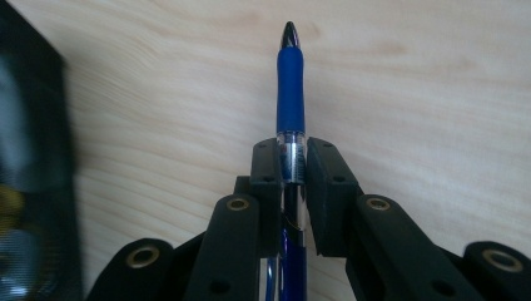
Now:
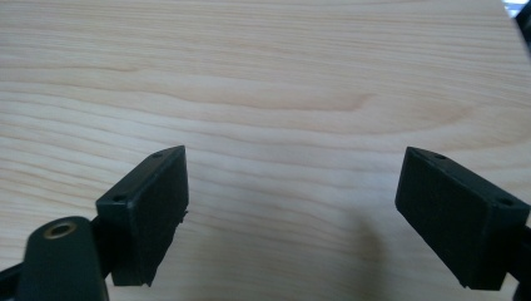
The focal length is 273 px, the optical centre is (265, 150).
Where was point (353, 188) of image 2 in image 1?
out of view
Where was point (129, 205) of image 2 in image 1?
on the gripper
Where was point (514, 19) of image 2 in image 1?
out of view
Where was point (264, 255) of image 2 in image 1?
out of view
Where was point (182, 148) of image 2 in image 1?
on the gripper
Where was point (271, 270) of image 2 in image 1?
out of view
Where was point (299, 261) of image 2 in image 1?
out of view
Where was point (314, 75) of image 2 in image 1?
out of view
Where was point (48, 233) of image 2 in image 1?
on the gripper
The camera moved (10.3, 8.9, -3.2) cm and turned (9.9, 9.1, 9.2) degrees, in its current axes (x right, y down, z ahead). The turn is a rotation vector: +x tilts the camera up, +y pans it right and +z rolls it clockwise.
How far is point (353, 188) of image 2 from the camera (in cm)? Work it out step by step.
Match in image 1: out of view, so can't triangulate
Estimated depth ~ 12.2 cm
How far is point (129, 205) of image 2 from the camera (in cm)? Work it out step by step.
Match in image 1: it moves with the camera, so can't triangulate
Estimated depth ~ 6.2 cm
